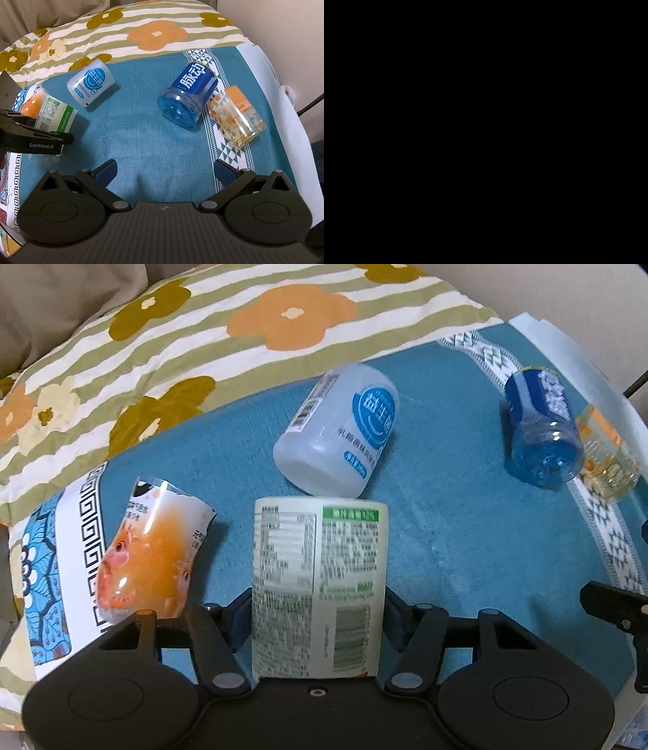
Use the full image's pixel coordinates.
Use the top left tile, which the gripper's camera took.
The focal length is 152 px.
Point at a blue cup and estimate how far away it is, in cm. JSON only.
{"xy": [189, 95], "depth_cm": 18.2}
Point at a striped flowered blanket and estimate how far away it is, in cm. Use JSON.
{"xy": [141, 30], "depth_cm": 63.4}
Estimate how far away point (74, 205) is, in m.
0.049
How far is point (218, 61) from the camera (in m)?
0.288
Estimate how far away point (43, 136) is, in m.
0.129
